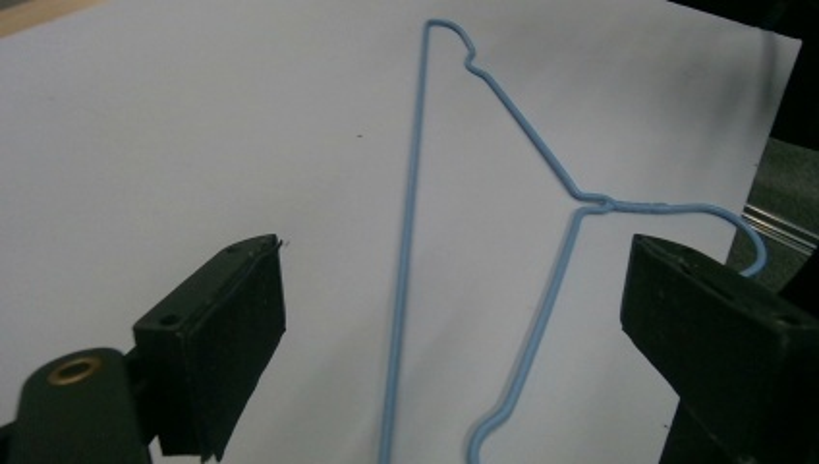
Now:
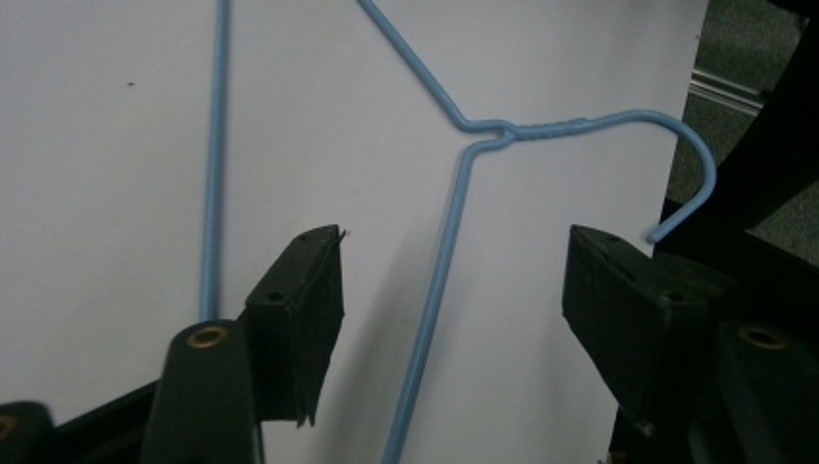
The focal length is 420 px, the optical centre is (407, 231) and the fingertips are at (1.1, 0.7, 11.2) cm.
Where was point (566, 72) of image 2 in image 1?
[654, 172]
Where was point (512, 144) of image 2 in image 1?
[611, 212]
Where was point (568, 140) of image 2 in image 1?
[652, 217]
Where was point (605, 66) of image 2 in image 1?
[682, 172]
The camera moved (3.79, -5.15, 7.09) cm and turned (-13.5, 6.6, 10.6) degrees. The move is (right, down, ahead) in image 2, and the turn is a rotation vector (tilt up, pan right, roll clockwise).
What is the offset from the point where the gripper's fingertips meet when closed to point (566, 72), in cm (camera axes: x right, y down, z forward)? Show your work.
In image 1: (654, 172)
Lens distortion: small
With the camera's turn undone = (654, 172) rotated by (13.5, -6.6, -10.6) degrees = (584, 31)
Parallax in y = 31 - 72 = -41 px
Pixels from centre = 31 - 231 = -200 px
Depth = (focal length * move down - pixels from centre * move ahead) / parallax = (420 * (-5.15) - (-200) * 7.09) / (-41) = (-2163 - (-1418)) / (-41) = -745 / (-41) = 18.2 cm
Right of the camera = (x - centre x) * depth / focal length = (566 - 407) * 18.2 / 420 = 6.9 cm
Down from the camera = (y - centre y) * depth / focal length = (72 - 231) * 18.2 / 420 = -6.9 cm
Offset = (right, down, depth) - fingertips = (6.9, -6.9, 18.2) - (1.1, 0.7, 11.2) = (5.8, -7.6, 7.0) cm
If I closed now, would that point be between the fingertips? no
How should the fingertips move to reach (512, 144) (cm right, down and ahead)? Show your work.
In image 1: (611, 212)
Lens distortion: small
With the camera's turn undone = (611, 212) rotated by (13.5, -6.6, -10.6) degrees = (546, 80)
Parallax in y = 80 - 144 = -64 px
Pixels from centre = 80 - 231 = -151 px
Depth = (focal length * move down - pixels from centre * move ahead) / parallax = (420 * (-5.15) - (-151) * 7.09) / (-64) = (-2163 - (-1070.59)) / (-64) = -1092.41 / (-64) = 17.1 cm
Right of the camera = (x - centre x) * depth / focal length = (512 - 407) * 17.1 / 420 = 4.3 cm
Down from the camera = (y - centre y) * depth / focal length = (144 - 231) * 17.1 / 420 = -3.5 cm
Offset = (right, down, depth) - fingertips = (4.3, -3.5, 17.1) - (1.1, 0.7, 11.2) = (3.2, -4.2, 5.9) cm
If I closed now, would that point be between the fingertips? no
